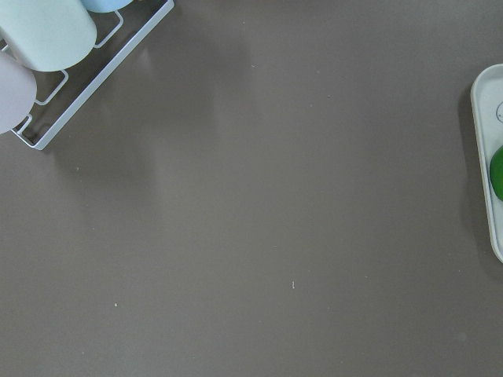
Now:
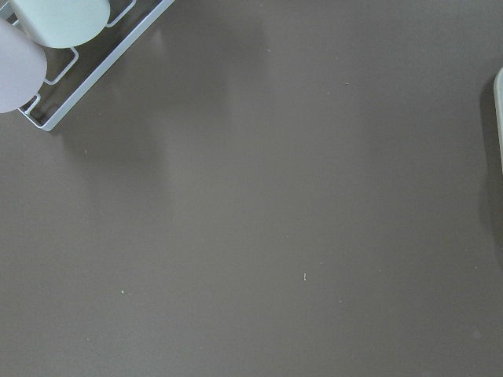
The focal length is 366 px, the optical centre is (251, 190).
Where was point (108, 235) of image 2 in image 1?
[100, 249]
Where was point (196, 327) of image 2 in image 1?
[189, 337]
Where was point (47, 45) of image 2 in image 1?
[36, 68]
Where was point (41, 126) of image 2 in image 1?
[33, 145]
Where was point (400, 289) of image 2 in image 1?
[386, 294]
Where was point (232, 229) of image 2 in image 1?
[221, 240]
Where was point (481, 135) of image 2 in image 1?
[460, 142]
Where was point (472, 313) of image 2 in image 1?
[458, 316]
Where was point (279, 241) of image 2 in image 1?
[267, 251]
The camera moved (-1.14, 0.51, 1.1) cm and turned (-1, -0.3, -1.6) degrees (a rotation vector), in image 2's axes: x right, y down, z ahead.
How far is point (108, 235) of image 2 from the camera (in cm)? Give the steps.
In image 1: (100, 249)
Lens distortion: small
Corrected for the turn = (100, 249) rotated by (1, 0.3, 1.6) degrees = (101, 238)
Shift in x = 101 - 108 = -7 px, too small to triangulate
Depth ~ 37.7 cm
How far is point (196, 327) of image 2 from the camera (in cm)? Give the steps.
In image 1: (189, 337)
Lens distortion: small
Corrected for the turn = (189, 337) rotated by (1, 0.3, 1.6) degrees = (187, 328)
Shift in x = 187 - 196 = -9 px, too small to triangulate
Depth ~ 36.7 cm
